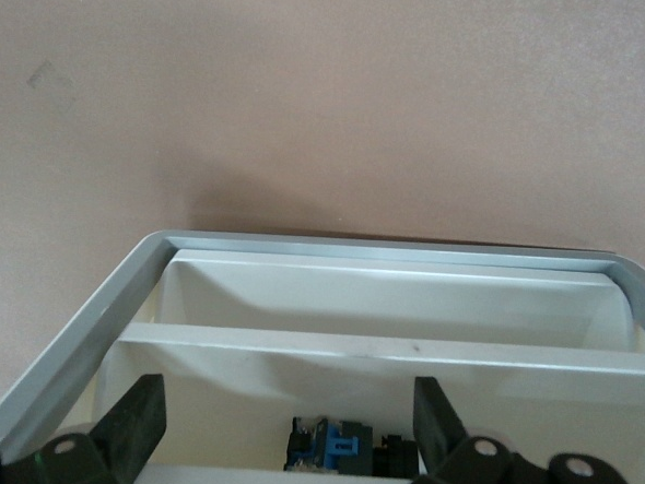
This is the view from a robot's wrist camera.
(1) Which is nearest the camera out of the uppermost drawer at pixel 378,350 and pixel 211,40? Answer in a sentence.
Solution: Between the uppermost drawer at pixel 378,350 and pixel 211,40, the one more in the foreground is the uppermost drawer at pixel 378,350.
(2) What's the camera depth reading for pixel 229,269? A rough figure will do. Answer in a sentence.
Solution: From where the picture was taken, pixel 229,269 is about 0.24 metres away.
(3) I'd like the distance from the camera to pixel 247,333. A rough figure will do. Tell me briefly.
Solution: The distance between the lens and pixel 247,333 is 0.18 metres.
(4) How far away from the viewer does pixel 292,248 sit? A rough figure will do. Answer in a sentence.
Solution: From where the picture was taken, pixel 292,248 is about 0.24 metres away.
(5) Quick one: depth of pixel 106,408? A rough figure will do. Answer in a sentence.
Solution: In this image, the depth of pixel 106,408 is roughly 0.17 metres.
